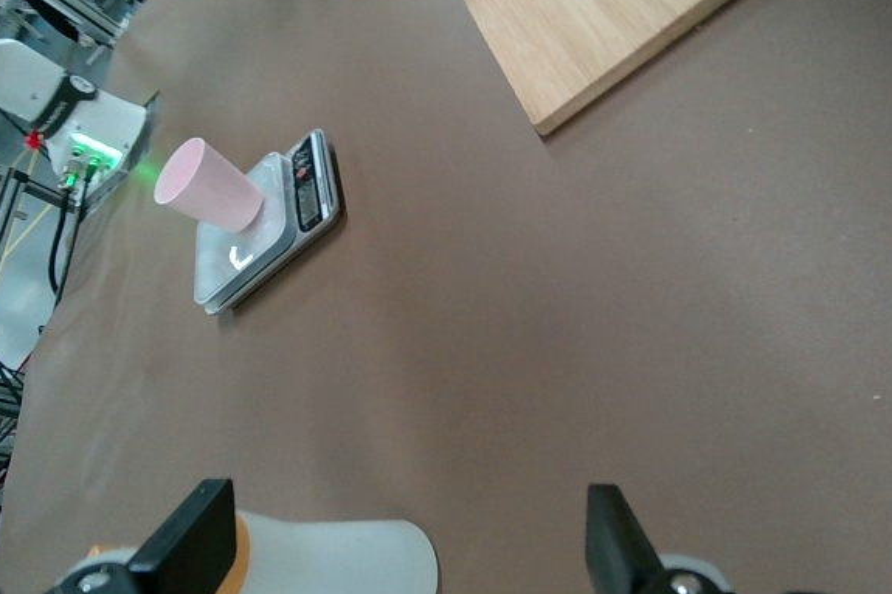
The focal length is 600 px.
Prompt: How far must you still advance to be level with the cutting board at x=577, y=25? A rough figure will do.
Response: Looks like 35 cm.

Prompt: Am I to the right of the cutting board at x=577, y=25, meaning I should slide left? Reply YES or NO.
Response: NO.

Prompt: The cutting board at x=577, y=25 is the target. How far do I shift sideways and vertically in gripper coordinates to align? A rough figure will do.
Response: It's 11 cm to the right and 22 cm up in the gripper's frame.

